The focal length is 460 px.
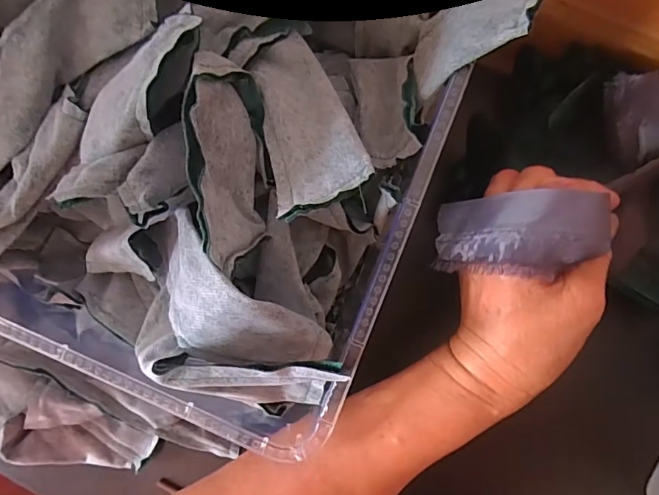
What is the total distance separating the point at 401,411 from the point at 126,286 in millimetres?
189

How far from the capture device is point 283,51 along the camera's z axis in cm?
26.6

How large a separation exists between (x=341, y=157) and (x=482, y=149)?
0.124 meters

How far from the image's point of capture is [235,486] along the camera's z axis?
0.256 metres

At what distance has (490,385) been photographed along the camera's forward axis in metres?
0.243

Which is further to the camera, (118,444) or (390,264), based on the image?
(118,444)

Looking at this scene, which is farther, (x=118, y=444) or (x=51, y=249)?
(x=118, y=444)

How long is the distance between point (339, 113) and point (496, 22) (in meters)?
0.087

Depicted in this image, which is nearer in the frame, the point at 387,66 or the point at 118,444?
the point at 387,66

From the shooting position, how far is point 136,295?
300mm

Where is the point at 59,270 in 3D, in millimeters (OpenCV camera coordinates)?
(-212, 18, 363)

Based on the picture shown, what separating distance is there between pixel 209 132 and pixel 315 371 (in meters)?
0.130

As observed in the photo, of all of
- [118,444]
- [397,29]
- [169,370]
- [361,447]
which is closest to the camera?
[169,370]

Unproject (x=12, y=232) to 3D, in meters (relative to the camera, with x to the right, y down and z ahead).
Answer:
(-0.187, -0.009, 0.274)

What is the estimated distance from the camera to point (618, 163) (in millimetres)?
284

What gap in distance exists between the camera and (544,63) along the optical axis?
1.093 feet

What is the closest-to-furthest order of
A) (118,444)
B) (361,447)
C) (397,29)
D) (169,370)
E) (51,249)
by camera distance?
(169,370) < (361,447) < (397,29) < (51,249) < (118,444)

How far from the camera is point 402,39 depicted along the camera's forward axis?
28.8 cm

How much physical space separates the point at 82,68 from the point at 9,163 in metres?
0.069

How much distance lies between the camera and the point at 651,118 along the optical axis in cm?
27.5

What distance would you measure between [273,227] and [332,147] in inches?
2.38

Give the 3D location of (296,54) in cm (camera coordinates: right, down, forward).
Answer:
(-1.9, -10.9, 26.4)

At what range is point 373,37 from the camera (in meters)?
0.304
